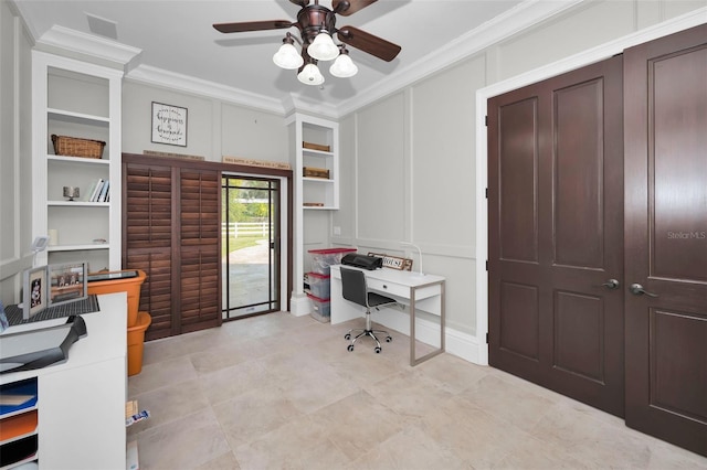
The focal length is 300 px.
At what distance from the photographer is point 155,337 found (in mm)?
3432

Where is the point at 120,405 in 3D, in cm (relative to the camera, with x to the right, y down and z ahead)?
(-108, 79, 140)

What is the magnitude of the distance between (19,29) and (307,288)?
3736 mm

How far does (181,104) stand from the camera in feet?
12.3

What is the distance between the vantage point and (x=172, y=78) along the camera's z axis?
3619mm

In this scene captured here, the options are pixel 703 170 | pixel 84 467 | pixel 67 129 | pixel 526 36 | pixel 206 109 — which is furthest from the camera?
pixel 206 109

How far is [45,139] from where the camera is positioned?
106 inches

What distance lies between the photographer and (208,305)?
3.75 m

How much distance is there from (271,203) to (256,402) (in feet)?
9.35

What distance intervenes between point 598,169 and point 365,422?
7.99 feet

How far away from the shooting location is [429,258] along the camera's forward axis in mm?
3381

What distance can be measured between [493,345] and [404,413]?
1.16 meters

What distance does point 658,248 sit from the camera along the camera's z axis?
1.89 meters

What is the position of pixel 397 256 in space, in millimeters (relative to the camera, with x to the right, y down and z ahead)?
(547, 270, 3783)

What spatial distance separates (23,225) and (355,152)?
3496 millimetres

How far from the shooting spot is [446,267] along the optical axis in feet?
10.5

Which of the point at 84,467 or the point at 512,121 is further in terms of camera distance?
the point at 512,121

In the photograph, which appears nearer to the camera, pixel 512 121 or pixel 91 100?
pixel 512 121

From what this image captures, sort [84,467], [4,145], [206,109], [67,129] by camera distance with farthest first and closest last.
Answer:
[206,109]
[67,129]
[4,145]
[84,467]

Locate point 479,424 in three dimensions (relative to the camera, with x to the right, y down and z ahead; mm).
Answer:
(861, 1290, 2057)

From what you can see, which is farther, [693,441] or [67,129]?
[67,129]

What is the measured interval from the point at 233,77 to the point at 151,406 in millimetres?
3516

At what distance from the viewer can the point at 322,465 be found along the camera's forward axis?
172cm
